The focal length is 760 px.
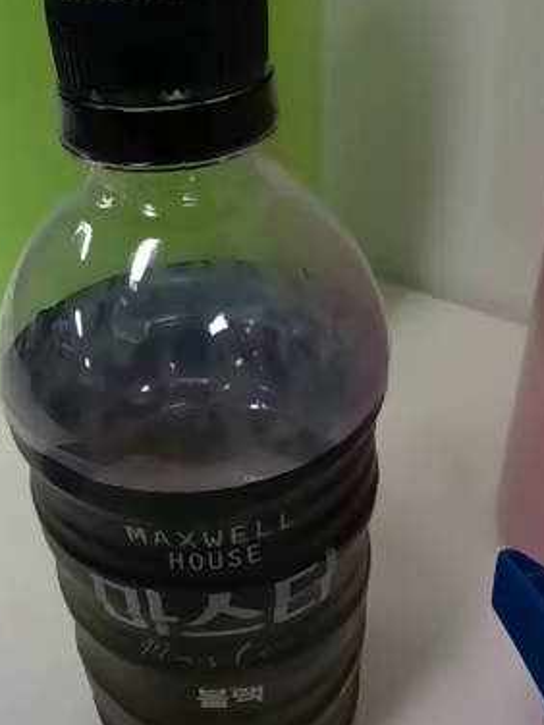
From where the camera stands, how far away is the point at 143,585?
126 millimetres

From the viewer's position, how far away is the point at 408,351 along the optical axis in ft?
1.11

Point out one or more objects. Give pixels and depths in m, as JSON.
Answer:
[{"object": "bottle", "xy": [193, 421], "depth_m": 0.110}]

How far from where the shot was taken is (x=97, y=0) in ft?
0.29

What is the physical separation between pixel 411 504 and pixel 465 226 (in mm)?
146

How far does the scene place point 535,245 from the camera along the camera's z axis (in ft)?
1.11

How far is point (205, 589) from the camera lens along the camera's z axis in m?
0.12

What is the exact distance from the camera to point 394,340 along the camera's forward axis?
0.35 metres

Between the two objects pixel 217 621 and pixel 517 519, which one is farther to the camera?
pixel 517 519

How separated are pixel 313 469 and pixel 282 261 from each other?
32 millimetres

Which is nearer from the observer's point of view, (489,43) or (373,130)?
(489,43)

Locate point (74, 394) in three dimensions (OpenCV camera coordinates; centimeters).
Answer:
(-3.0, 0.5, 11.2)

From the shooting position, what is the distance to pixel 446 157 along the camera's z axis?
1.114 ft

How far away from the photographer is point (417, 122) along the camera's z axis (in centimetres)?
33.9

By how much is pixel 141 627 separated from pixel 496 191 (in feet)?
0.86

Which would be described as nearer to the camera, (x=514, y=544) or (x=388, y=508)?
(x=514, y=544)

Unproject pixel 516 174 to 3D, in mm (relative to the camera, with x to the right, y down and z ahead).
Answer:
(101, -79, 325)

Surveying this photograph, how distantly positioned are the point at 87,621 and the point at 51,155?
13.5cm
